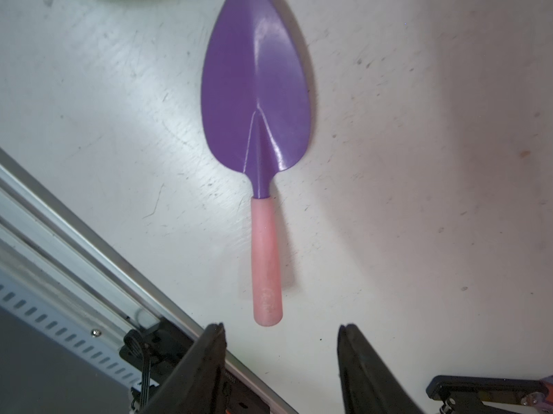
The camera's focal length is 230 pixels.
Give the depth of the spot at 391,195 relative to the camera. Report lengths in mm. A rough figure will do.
187
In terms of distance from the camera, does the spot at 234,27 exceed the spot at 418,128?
No
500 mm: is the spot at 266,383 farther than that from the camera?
No
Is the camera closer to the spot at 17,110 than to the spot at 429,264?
Yes
